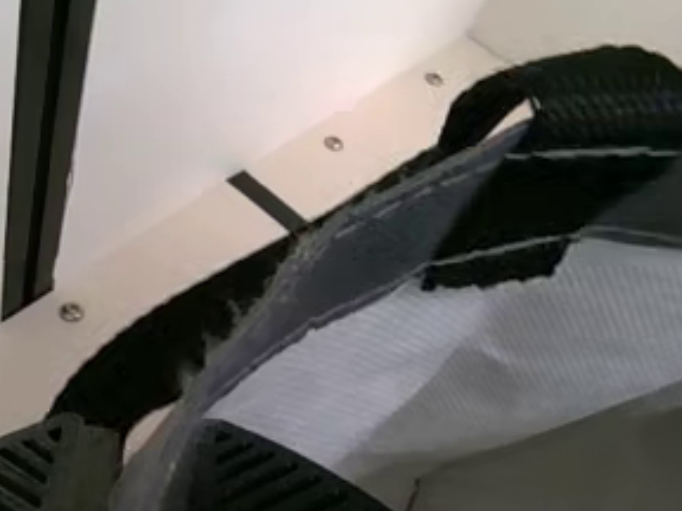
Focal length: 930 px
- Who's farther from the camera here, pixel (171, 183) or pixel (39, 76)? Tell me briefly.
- Given pixel (171, 183) and pixel (39, 76), the farther one from the lens is pixel (171, 183).
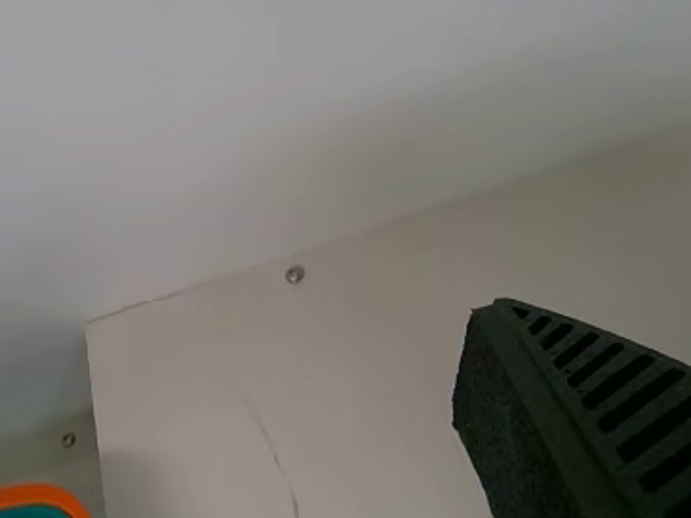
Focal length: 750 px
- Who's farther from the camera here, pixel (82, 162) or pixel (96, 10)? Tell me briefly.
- Given pixel (82, 162) and pixel (96, 10), the farther one from the lens is pixel (82, 162).
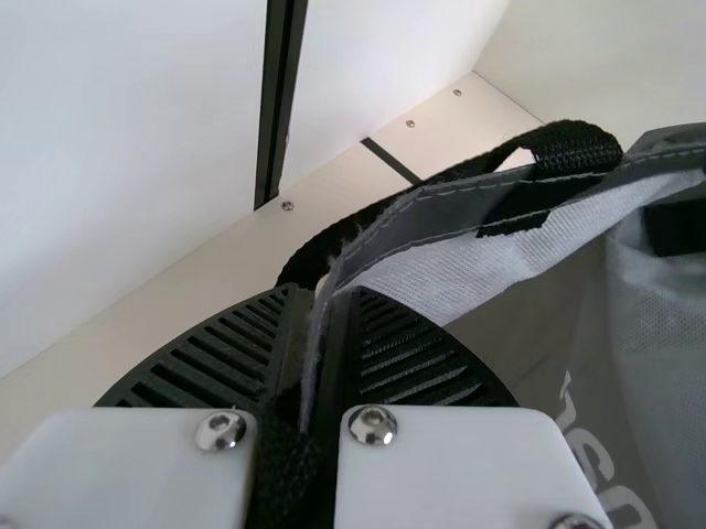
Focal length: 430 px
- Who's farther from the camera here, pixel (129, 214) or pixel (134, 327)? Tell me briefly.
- Given pixel (129, 214) and pixel (134, 327), the farther one from the lens is pixel (134, 327).
